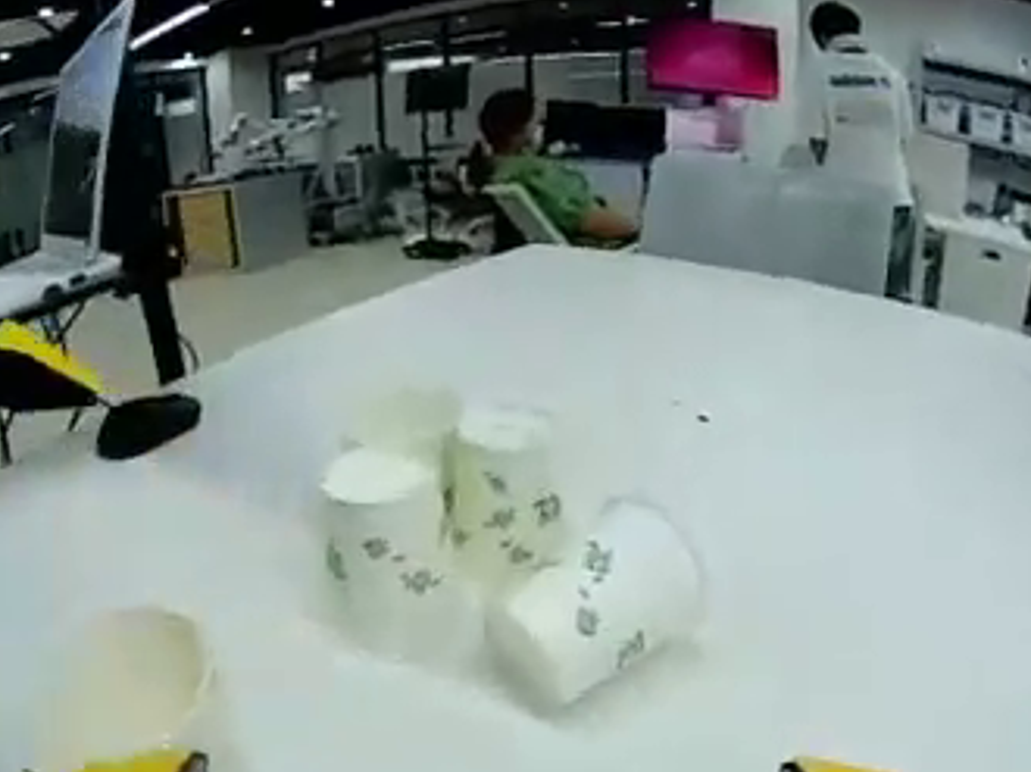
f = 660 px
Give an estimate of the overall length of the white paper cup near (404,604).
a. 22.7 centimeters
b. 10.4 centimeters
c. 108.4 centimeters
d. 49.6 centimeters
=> b
